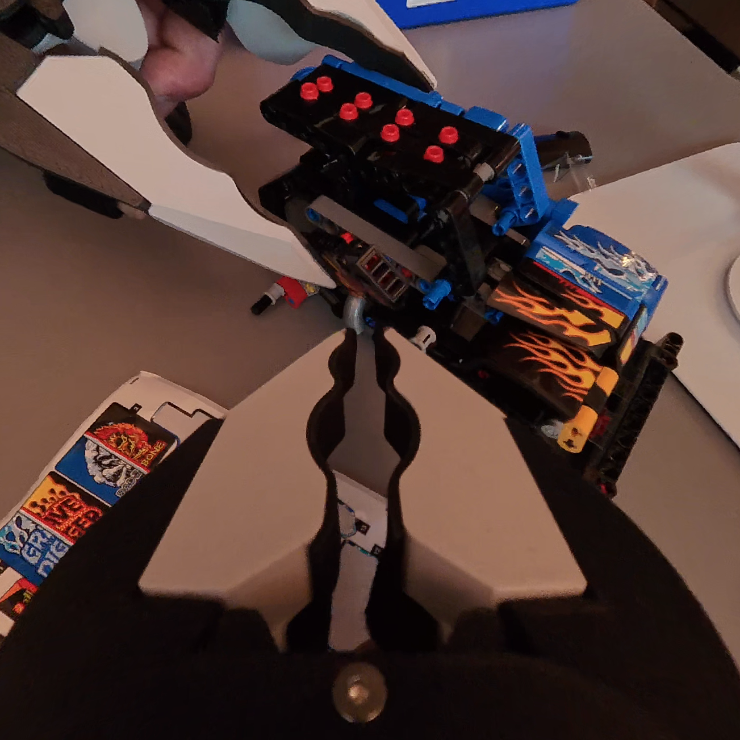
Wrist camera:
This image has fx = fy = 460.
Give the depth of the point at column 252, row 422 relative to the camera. 3.6 inches
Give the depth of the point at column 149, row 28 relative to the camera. 6.9 inches
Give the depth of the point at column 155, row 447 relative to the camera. 7.1 inches
